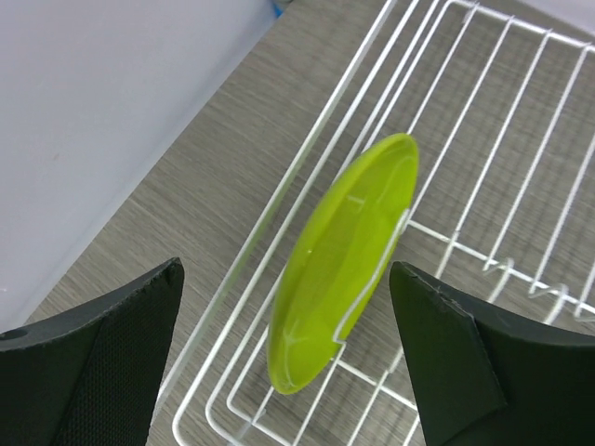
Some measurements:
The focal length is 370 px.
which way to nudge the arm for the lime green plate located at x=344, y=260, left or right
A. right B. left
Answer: A
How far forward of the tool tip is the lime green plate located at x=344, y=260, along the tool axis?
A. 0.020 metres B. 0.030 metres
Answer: B
